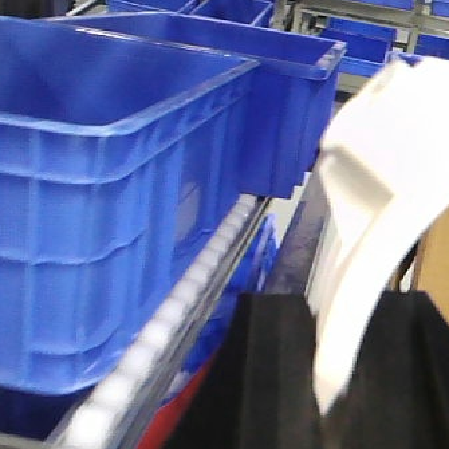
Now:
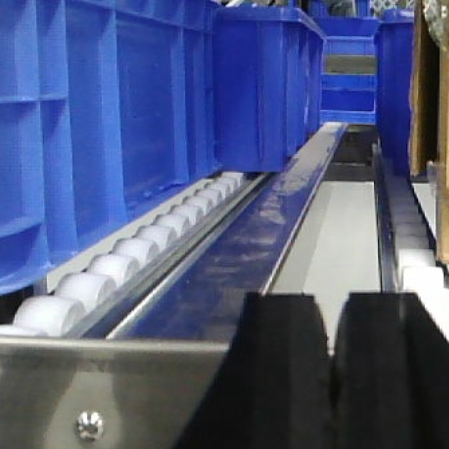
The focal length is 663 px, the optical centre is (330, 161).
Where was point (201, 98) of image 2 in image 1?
[232, 146]
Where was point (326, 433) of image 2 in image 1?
on the gripper
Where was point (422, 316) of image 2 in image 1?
on the gripper
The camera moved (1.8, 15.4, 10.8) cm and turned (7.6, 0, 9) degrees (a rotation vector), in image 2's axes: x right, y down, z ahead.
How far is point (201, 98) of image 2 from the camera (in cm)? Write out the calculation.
In image 1: (232, 146)
Lens distortion: small
Corrected for the turn = (232, 146) rotated by (-7.6, 0, -9) degrees = (237, 250)
Disparity in y = 250 − 98 = 152 px
Pixels from centre = 250 − 161 = 89 px
Depth = (focal length × move down − pixels from centre × move ahead) / disparity = (663 × 15.4 − 89 × 10.8) / 152 = (10210.2 − 961.2) / 152 = 9249 / 152 = 60.8 cm
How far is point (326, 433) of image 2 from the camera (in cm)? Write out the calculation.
In image 1: it moves with the camera, so can't triangulate
Depth ≈ 8.1 cm
